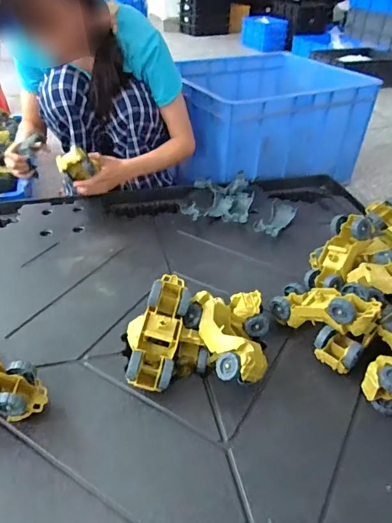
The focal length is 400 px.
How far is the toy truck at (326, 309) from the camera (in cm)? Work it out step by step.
Endpoints: (271, 302), (379, 317)
Real size ≈ 17.5 cm
Size in the image = sqrt((379 - 271)^2 + (317 - 302)^2) = 109 px
Distance = focal length * real size / size in the image = 400 * 17.5 / 109 = 64.2 cm
